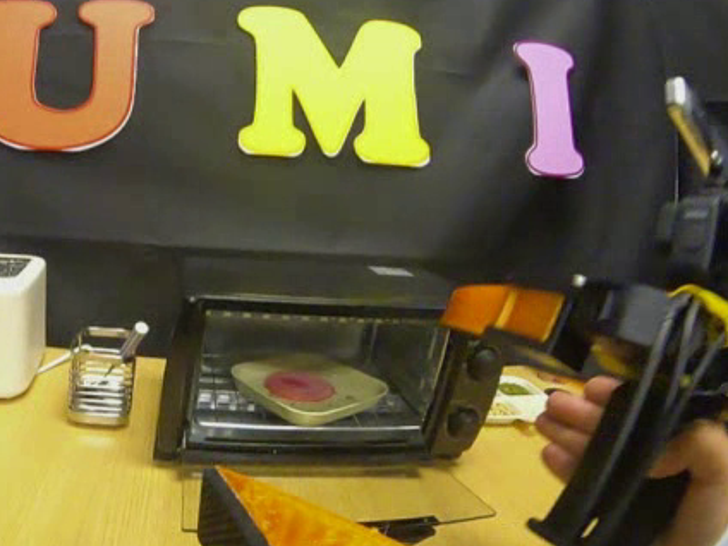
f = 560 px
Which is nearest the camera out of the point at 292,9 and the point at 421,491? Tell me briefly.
Closer: the point at 421,491
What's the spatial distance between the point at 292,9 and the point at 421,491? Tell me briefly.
Around 31.8 inches, point to point.
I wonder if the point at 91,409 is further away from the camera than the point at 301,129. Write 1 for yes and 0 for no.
0
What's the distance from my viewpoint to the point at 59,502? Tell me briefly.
Around 14.3 inches.
